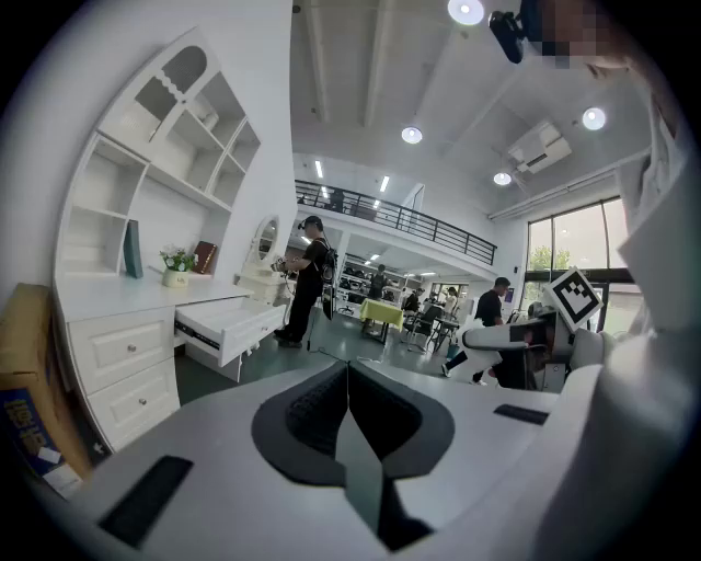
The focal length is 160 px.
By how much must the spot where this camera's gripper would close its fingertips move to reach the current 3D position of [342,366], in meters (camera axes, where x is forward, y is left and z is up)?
(-0.015, 0.011, 0.001)

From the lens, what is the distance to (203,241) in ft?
3.145

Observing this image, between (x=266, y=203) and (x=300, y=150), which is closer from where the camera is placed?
(x=266, y=203)

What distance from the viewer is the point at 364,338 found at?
10.549 feet

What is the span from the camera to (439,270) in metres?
5.359

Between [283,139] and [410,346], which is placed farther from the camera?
[410,346]

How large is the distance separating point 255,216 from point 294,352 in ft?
5.422

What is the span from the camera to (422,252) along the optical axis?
454.3cm

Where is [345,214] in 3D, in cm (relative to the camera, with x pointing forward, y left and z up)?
(446.7, 3.4, 190.0)

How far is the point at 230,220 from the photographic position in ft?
3.365

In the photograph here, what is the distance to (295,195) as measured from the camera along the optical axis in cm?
252.7

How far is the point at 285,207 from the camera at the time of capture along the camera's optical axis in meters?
2.335

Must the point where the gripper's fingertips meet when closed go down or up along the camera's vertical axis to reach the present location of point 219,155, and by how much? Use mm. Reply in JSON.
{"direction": "up", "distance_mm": 825}

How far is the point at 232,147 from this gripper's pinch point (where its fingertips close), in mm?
1682

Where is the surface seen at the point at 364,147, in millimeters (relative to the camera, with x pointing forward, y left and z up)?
(4223, -532, 4099)

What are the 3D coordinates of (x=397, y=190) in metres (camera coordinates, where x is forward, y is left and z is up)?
(4.993, -1.680, 3.059)

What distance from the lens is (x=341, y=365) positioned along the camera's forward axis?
9.6 cm

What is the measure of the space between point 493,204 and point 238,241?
755.0 cm

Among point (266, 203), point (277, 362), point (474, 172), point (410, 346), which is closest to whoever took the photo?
point (277, 362)

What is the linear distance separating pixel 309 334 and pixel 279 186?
2.249 meters

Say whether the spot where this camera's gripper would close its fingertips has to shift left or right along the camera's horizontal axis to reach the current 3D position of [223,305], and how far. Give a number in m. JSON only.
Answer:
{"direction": "left", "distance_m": 0.695}

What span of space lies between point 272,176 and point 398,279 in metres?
4.457

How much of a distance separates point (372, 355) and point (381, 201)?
14.050 feet

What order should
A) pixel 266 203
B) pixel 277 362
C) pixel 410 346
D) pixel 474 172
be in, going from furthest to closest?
1. pixel 474 172
2. pixel 410 346
3. pixel 266 203
4. pixel 277 362

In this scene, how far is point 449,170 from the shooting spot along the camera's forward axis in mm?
4249

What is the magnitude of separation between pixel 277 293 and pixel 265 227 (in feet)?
2.755

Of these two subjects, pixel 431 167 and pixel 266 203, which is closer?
pixel 266 203
